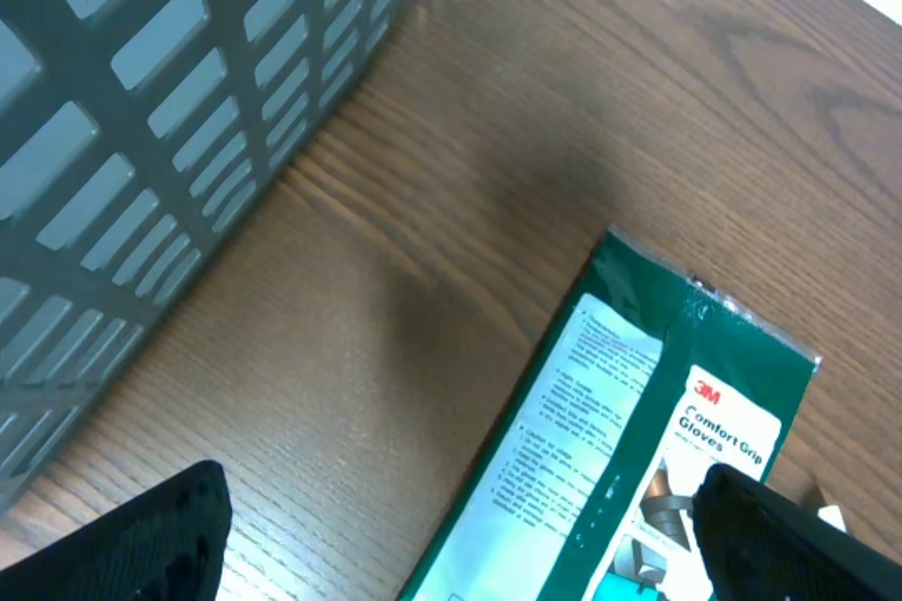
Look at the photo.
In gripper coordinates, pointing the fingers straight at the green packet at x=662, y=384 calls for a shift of 10.6 centimetres to the right and 9.0 centimetres down.
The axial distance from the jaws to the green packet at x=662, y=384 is 16.3 centimetres.
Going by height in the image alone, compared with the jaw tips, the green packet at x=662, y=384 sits higher.
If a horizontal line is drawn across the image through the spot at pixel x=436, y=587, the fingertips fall above it.
